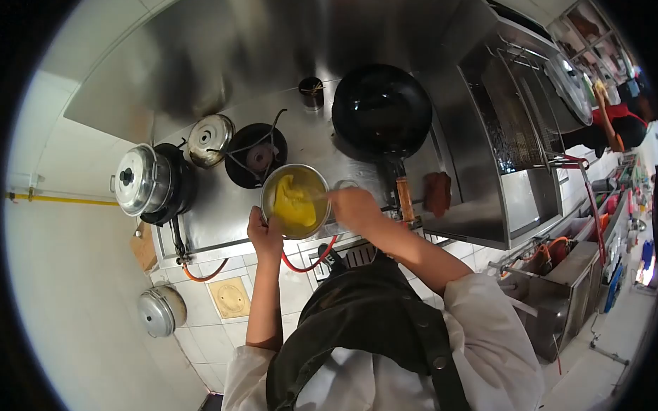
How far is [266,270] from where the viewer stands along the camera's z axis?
381 mm

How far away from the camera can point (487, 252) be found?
144.7cm

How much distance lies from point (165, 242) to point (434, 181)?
3.685 ft

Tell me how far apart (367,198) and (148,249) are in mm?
1772

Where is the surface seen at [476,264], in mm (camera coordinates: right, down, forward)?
(1169, 461, 1385)

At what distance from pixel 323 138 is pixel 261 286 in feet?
1.932

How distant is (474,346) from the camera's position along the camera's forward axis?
6.46 inches

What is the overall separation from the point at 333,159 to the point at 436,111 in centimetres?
47.7

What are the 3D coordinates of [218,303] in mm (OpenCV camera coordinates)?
(-877, 757, 1417)

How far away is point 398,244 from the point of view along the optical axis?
336mm

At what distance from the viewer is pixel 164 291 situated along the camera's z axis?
4.594 feet

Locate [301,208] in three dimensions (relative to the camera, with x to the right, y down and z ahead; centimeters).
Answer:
(-6.2, 0.8, 49.6)

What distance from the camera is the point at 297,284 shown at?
1.349 meters

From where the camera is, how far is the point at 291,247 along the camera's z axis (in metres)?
1.404

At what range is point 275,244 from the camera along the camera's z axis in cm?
39.3

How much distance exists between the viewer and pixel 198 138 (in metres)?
0.721

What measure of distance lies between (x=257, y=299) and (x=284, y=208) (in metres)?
0.210

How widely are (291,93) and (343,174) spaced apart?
1.597ft
